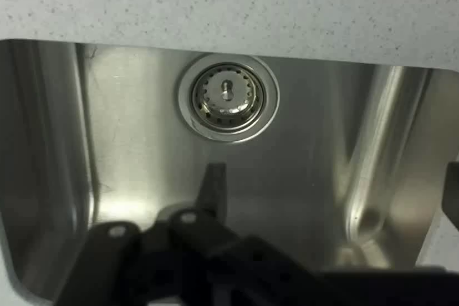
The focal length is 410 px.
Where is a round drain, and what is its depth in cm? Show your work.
Position in the image: (227, 96)
Edges: (178, 95), (277, 101)
Size in pixels = sqrt((277 - 178)^2 + (101 - 95)^2) = 99 px
Real size: about 11.7 cm
Distance = focal length * real size / size in pixels = 410 * 11.7 / 99 = 48.5 cm
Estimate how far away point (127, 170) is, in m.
0.499
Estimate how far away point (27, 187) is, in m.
0.413
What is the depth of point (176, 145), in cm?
49.3
